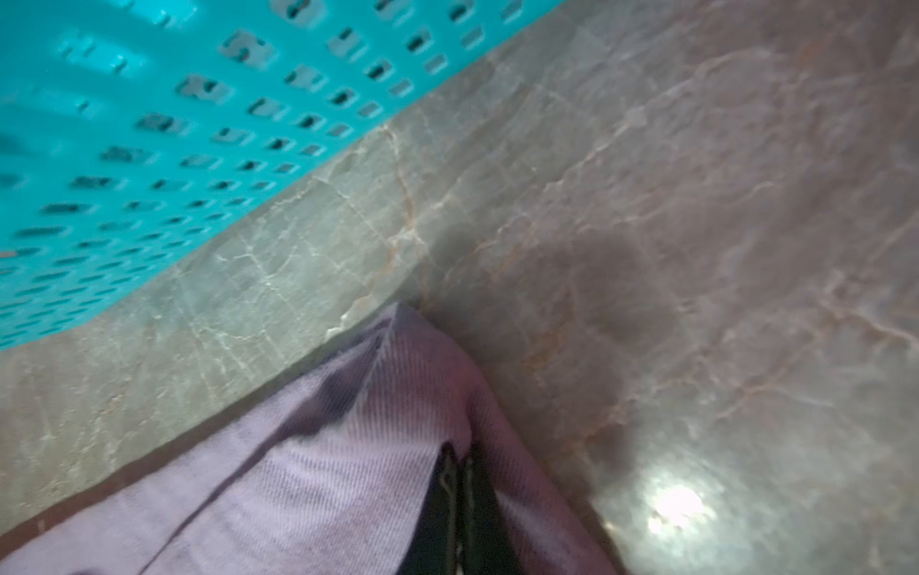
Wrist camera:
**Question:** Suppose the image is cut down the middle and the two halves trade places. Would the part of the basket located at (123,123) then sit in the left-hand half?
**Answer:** no

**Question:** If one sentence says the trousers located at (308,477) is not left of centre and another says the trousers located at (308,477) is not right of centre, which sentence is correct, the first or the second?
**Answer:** the second

